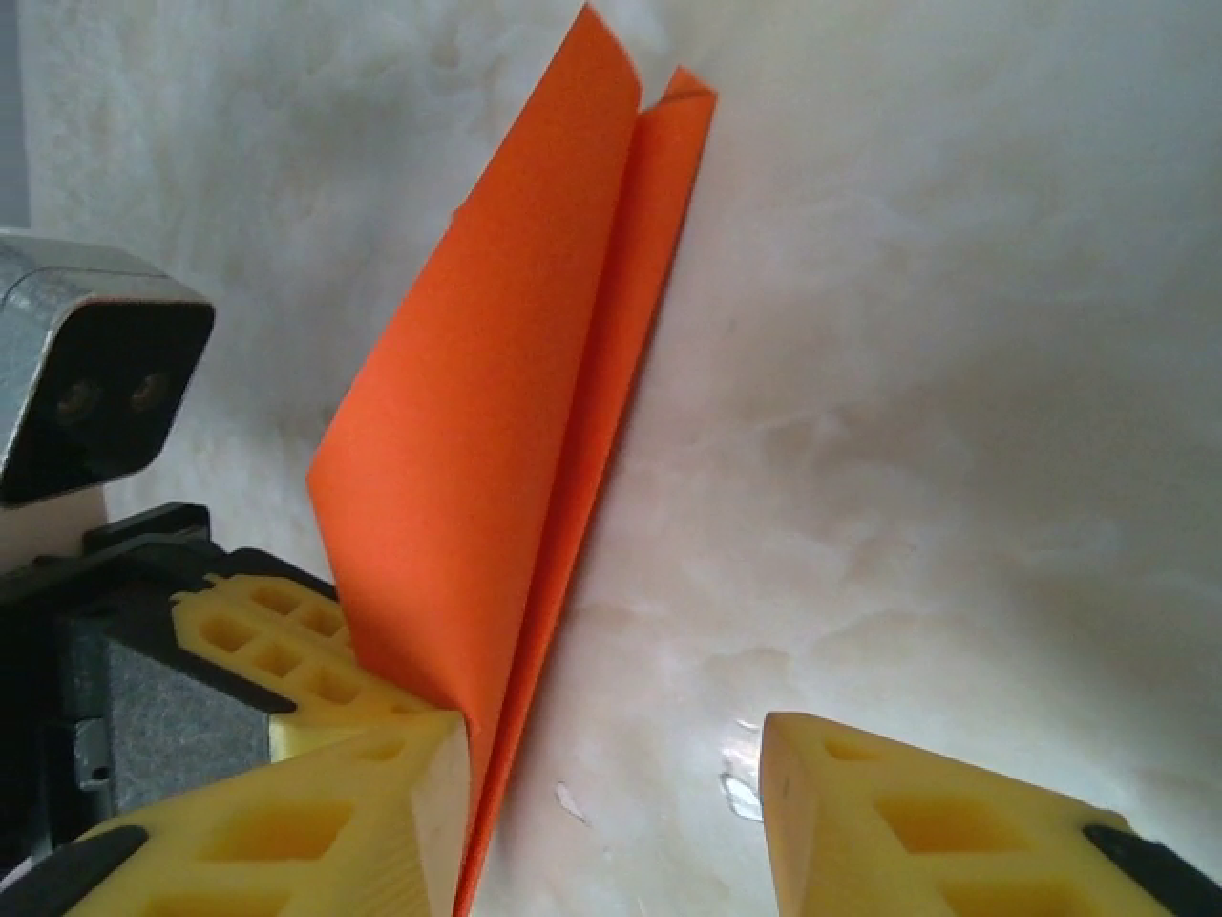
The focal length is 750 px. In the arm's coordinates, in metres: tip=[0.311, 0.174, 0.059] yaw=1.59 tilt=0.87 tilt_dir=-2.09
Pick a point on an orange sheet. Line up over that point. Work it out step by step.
Orange sheet: pixel (455, 476)
Spot straight below the gripper: (815, 665)
Offset right in the image: about -0.048 m
Offset up in the image: about 0.032 m
Image right, in the arm's axes = (cos(yaw), sin(yaw)) = (cos(1.59), sin(1.59)) = (-0.019, 1.000)
Image up, in the arm's axes = (-sin(yaw), cos(yaw)) = (-1.000, -0.019)
Move = offset right * image right + offset up * image up = -0.048 * (-0.019, 1.000) + 0.032 * (-1.000, -0.019) = (-0.031, -0.049) m
Goal = tip + move = (0.311, 0.174) + (-0.031, -0.049) = (0.280, 0.125) m
Distance to move = sqrt((-0.031)^2 + (-0.049)^2) = 0.058 m
Lined up already (within 0.02 m)? 0.058 >= 0.02, so no
